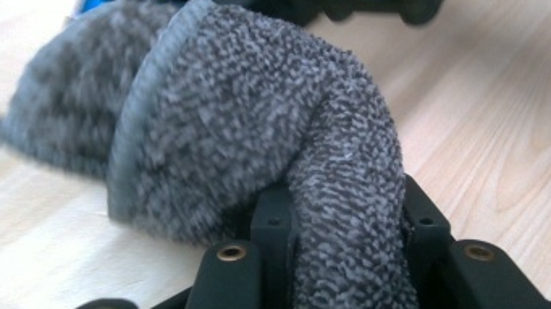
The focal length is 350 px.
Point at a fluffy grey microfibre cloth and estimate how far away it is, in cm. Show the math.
Pixel: (191, 102)
Edges: (81, 19), (416, 301)
Apparent size = √((416 − 81)² + (301 − 19)²) = 438 px
Physical size ≈ 9.0 cm
Depth = focal length × physical size / apparent size = 350 × 9.0 / 438 = 7.2 cm
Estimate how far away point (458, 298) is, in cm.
6.2
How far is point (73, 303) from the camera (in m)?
0.108
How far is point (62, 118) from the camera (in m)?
0.072
